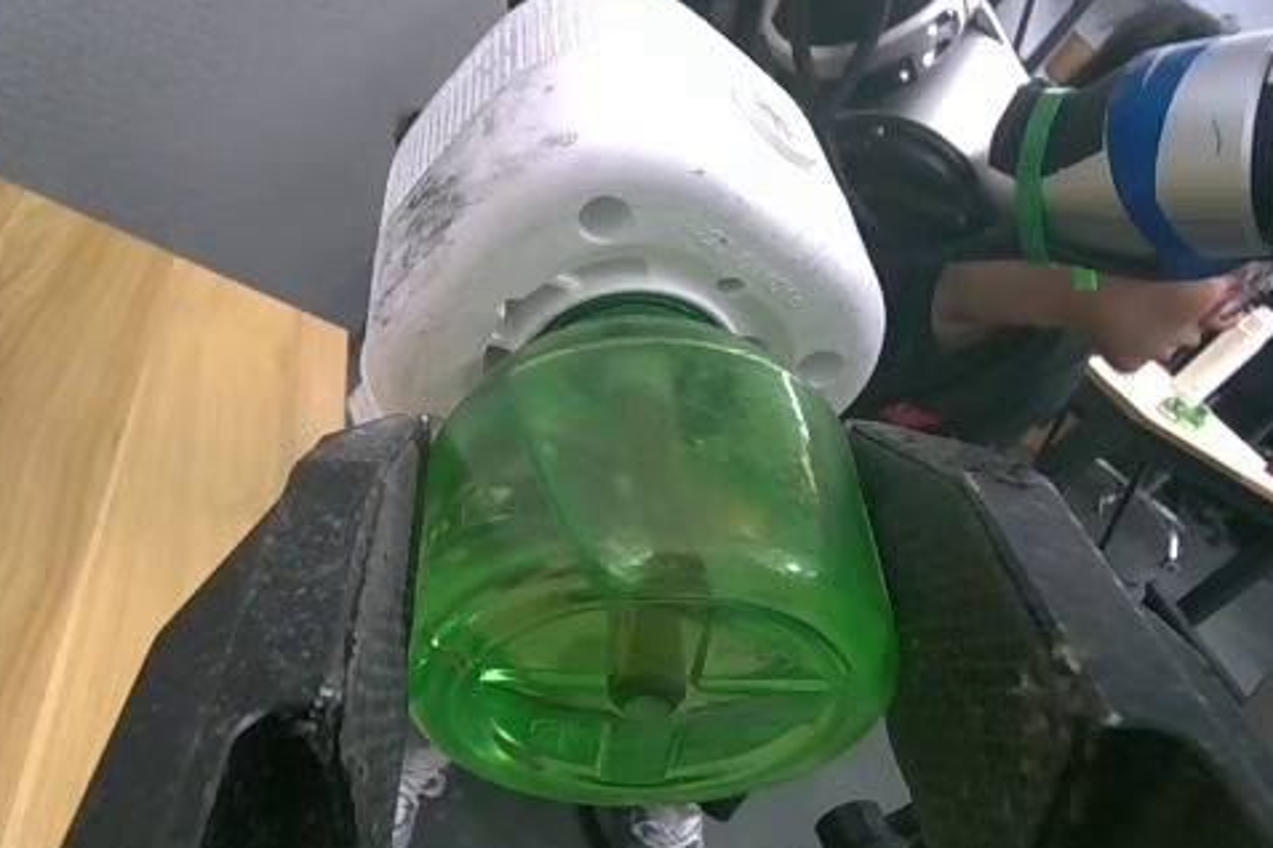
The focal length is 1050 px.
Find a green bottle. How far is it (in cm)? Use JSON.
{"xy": [644, 588], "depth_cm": 8.1}
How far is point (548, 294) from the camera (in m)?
0.104
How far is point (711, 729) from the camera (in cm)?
9.4
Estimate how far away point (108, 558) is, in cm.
30.6
